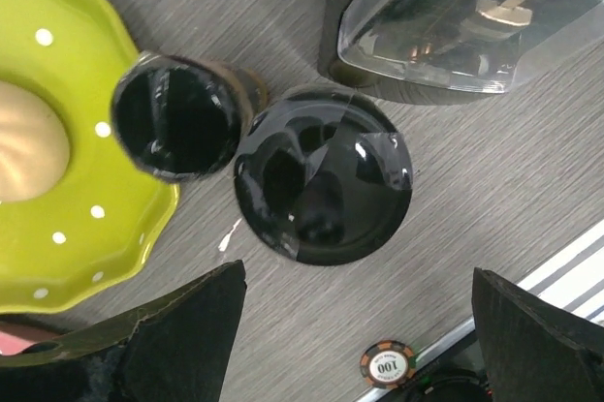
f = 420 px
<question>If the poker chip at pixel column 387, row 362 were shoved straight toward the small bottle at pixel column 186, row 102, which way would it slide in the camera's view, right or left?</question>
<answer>Left</answer>
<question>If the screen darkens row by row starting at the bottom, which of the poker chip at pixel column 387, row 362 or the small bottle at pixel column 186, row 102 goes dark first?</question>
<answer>The poker chip</answer>
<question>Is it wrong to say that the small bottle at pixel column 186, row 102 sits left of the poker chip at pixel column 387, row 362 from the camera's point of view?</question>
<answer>No</answer>
